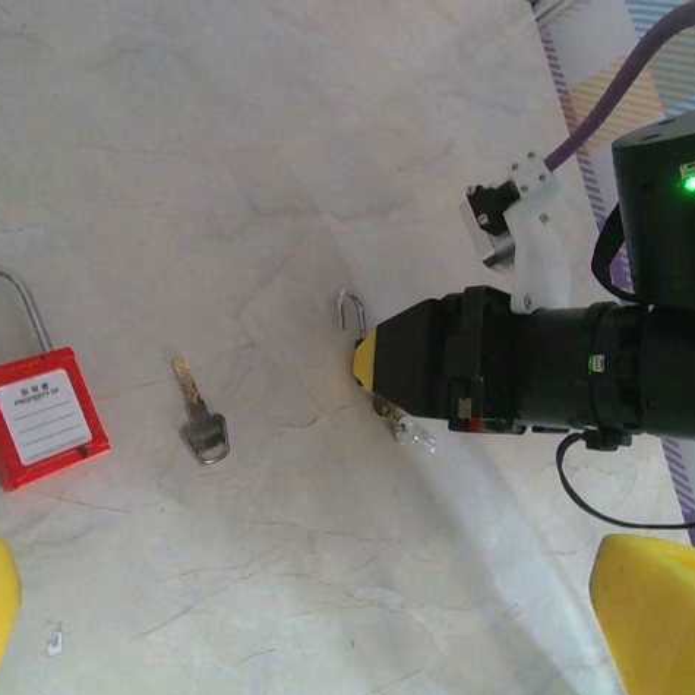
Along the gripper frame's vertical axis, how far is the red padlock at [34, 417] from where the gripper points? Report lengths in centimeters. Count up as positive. -4.3
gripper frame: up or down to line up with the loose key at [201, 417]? down
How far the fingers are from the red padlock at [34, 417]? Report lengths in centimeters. 15.6
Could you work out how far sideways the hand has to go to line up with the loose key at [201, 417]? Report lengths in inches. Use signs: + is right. -1.9
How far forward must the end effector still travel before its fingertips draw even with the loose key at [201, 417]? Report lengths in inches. 6.5
